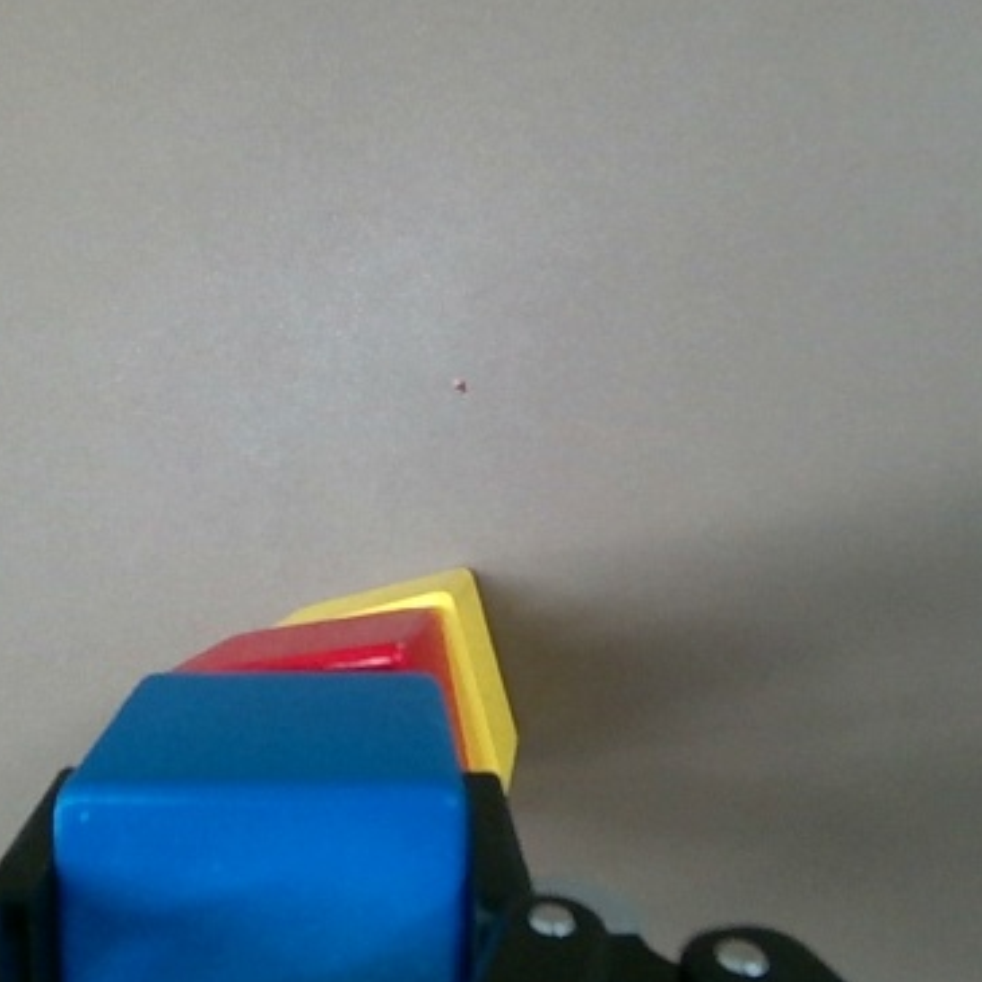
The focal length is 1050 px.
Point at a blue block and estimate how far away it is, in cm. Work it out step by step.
Position in the image: (259, 829)
Endpoints: (60, 882), (466, 882)
Size in pixels = 466 - 60 = 406 px
Actual size ≈ 4.9 cm
Depth = focal length × actual size / size in pixels = 1050 × 4.9 / 406 = 12.7 cm
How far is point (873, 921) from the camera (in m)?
0.261
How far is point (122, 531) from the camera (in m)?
0.303
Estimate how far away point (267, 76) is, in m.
0.294
